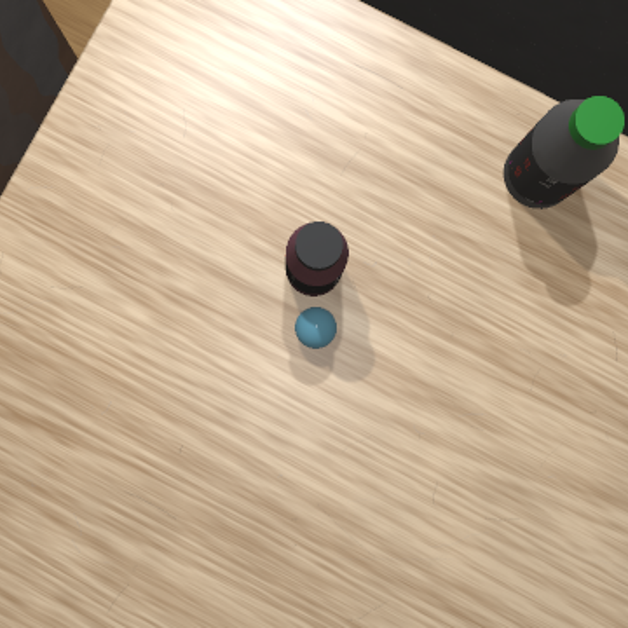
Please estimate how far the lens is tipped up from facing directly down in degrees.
6 deg

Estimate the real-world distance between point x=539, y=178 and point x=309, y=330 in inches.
7.4 inches

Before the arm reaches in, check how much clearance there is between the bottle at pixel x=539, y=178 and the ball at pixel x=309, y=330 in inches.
6.4 inches

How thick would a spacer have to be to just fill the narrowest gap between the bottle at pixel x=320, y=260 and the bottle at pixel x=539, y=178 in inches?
5.4 inches

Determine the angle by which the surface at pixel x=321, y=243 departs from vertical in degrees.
90 deg

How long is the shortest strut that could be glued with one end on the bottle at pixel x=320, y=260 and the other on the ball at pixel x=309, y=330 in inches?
0.4 inches

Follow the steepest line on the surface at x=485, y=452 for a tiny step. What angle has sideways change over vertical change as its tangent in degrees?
90 deg

